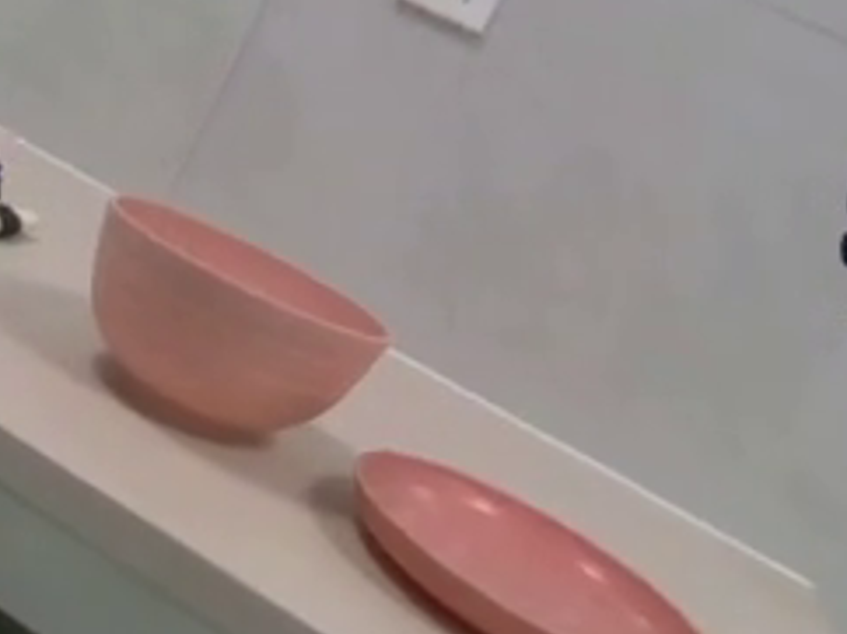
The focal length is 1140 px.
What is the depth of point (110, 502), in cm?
38.3
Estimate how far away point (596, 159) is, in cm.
92.6
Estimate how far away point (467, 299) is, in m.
0.96
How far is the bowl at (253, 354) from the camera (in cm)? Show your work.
Physical size ≈ 12.1 cm
Opposite edges: (93, 274), (340, 398)
Size in the image = √((340 - 93)² + (398 - 274)²) = 276 px
Distance = focal length × physical size / size in the image = 1140 × 12.1 / 276 = 50.0 cm
